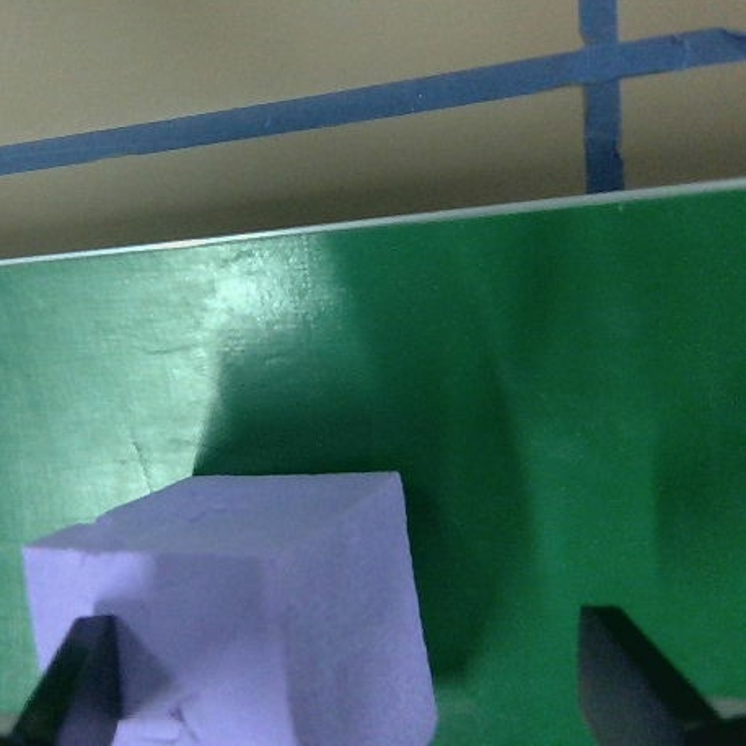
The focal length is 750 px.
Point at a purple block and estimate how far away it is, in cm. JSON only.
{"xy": [259, 592], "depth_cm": 12.7}
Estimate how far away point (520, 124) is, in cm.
22.2
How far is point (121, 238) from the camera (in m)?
0.263
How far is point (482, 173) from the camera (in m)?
0.227
